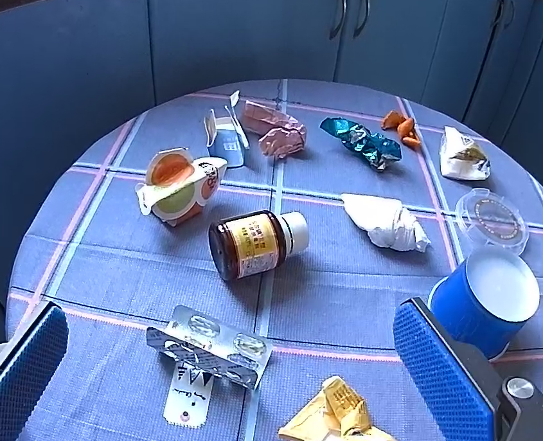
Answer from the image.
Depth order question: does the point at [487, 388] come after the brown pill bottle seen at [252, 244] going away from the camera? (yes/no)
no

Depth order question: does the blister pack seen at [209, 351] come after the point at [310, 148] going away from the camera? (yes/no)
no

Depth order question: does the point at [99, 378] come after the point at [60, 33] going away from the camera? (yes/no)
no

Depth order question: does the point at [47, 324] come after the point at [451, 152] going away from the camera? (yes/no)
no

Work out how far the point at [479, 117] is from the camera's viewpoint. In m, please. A rough figure will do.
1.35 m

